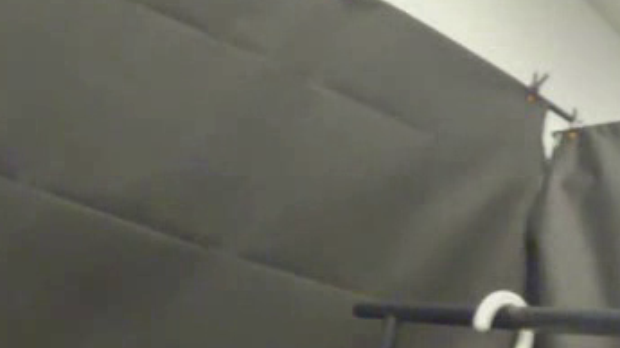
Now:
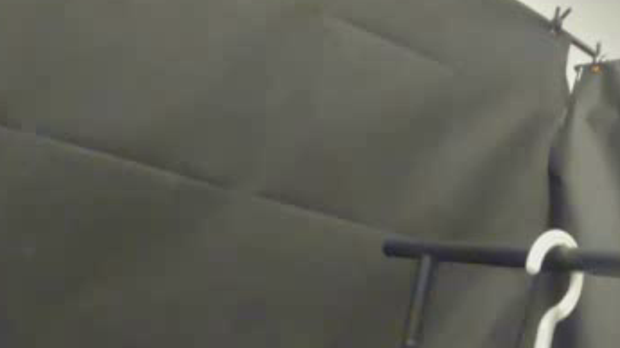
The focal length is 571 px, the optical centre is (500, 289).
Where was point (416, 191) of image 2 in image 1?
[395, 254]
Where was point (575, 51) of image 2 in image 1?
[553, 117]
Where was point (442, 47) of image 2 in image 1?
[423, 114]
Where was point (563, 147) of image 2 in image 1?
[539, 213]
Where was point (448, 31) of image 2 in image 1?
[428, 98]
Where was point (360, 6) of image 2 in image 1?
[344, 73]
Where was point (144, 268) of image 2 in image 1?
[132, 320]
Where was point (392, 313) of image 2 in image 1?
out of view
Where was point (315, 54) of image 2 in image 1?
[300, 120]
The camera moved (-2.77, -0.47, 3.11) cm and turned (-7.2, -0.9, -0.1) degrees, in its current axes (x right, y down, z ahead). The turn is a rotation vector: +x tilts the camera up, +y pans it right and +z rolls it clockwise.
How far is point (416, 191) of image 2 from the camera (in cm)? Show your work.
In image 1: (395, 254)
Lens distortion: too large to triangulate
Depth: about 98.2 cm
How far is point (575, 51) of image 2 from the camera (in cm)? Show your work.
In image 1: (553, 117)
Lens distortion: too large to triangulate
Depth: about 136.8 cm
